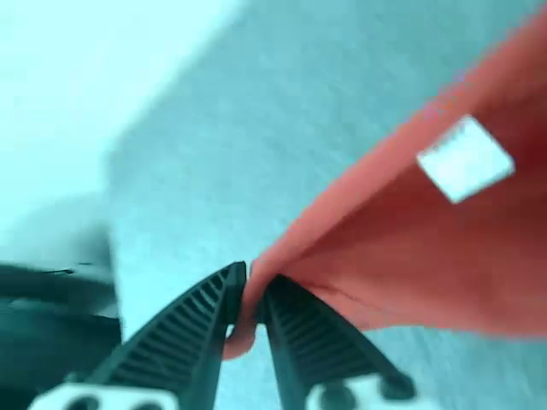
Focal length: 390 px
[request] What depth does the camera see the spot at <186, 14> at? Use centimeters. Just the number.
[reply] 44.9
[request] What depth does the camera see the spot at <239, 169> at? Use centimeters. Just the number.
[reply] 41.8
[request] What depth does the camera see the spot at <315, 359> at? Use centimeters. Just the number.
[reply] 8.9
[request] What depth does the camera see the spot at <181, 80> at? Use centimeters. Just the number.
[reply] 50.2
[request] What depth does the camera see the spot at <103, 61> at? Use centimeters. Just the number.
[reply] 47.9
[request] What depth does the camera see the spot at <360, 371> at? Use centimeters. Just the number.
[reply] 8.4
